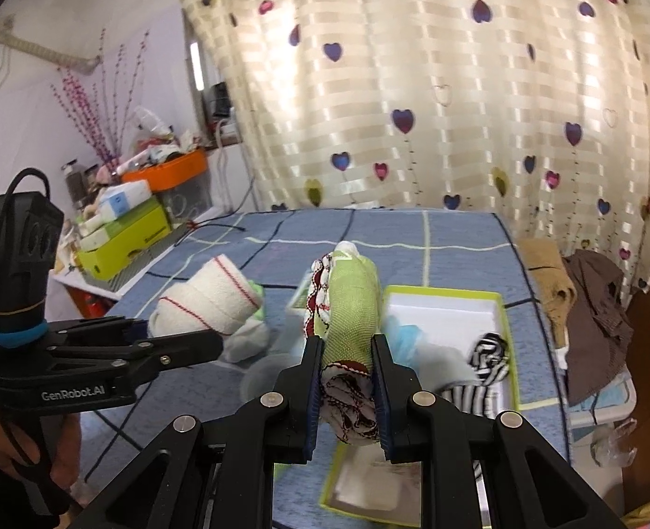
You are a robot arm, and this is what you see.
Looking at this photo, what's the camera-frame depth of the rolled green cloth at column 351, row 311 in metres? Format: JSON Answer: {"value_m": 0.126}
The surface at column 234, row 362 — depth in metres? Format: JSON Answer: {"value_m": 0.341}
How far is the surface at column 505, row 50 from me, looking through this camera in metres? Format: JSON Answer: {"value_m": 0.393}
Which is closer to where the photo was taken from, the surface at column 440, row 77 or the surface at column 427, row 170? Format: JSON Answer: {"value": "surface at column 440, row 77"}
